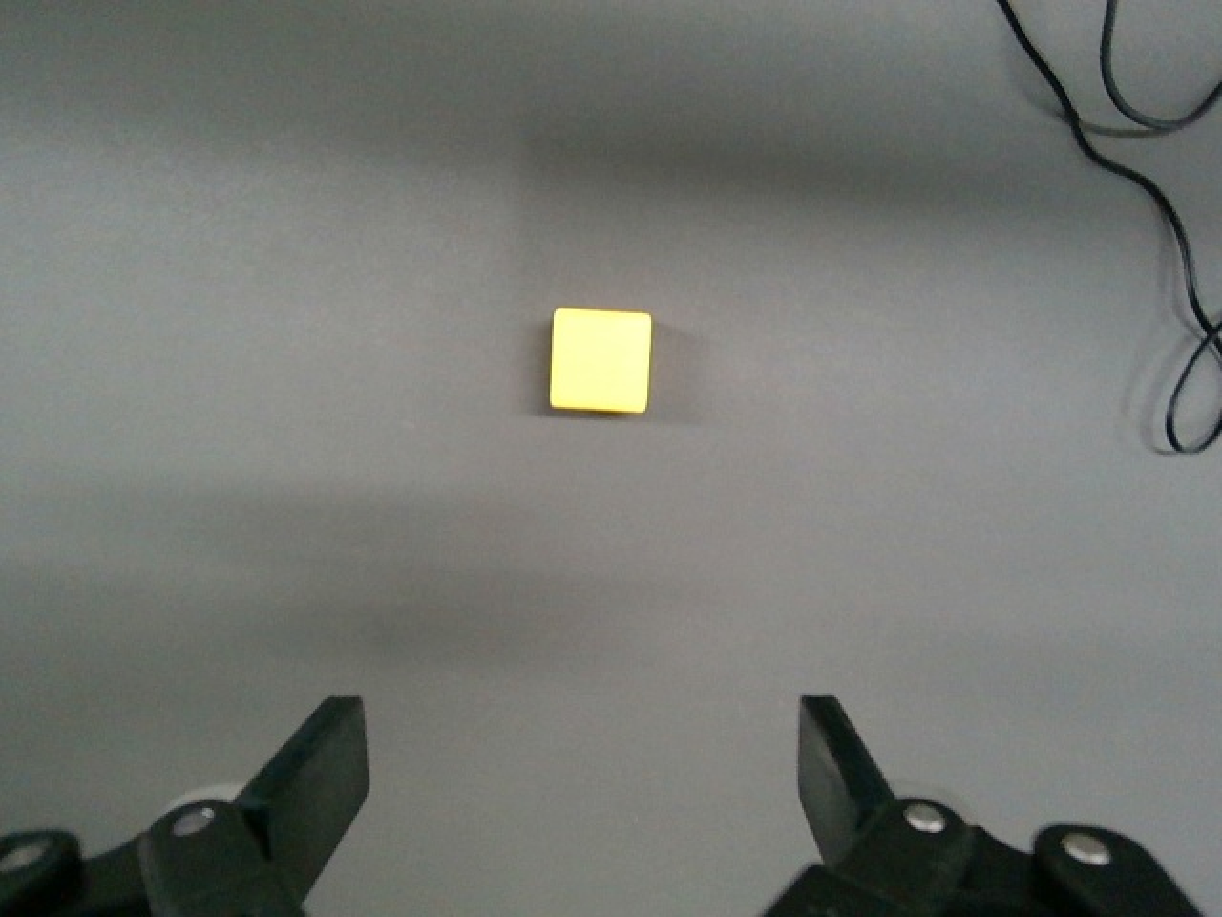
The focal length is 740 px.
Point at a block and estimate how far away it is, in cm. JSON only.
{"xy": [600, 344], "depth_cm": 37.7}
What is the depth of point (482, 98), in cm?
40.5
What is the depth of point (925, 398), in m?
0.432
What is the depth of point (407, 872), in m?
0.478
